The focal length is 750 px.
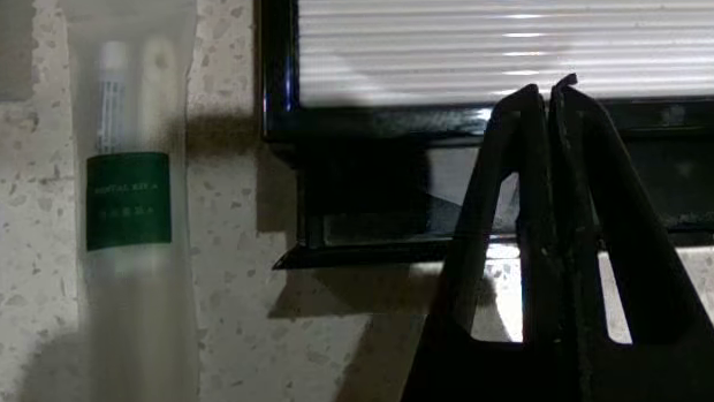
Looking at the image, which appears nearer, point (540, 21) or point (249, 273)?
point (540, 21)

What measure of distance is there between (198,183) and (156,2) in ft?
0.196

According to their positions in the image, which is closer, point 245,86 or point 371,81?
point 371,81

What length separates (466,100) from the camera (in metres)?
0.186

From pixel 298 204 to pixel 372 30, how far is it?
0.161 ft

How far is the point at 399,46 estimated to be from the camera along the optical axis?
18.8cm

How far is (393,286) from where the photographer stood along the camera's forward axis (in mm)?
249

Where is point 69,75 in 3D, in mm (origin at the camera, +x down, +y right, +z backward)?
(-41, -91, -254)

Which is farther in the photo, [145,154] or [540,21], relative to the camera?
[145,154]

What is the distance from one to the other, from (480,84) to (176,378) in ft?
0.426

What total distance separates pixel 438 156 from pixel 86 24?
0.123m

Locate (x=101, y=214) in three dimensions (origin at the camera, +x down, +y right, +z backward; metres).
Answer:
(0.003, -0.076, -0.241)

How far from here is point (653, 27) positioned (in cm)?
18.5

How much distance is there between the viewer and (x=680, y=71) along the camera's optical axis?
0.601 feet

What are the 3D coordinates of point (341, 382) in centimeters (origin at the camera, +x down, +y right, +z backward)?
(5.8, -0.4, -24.7)

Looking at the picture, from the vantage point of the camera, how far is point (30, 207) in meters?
0.256

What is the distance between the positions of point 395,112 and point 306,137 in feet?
0.074

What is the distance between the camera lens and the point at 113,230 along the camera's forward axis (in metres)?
0.240

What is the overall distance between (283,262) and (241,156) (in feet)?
0.233

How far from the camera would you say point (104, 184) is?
9.52 inches

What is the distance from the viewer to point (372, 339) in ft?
0.814
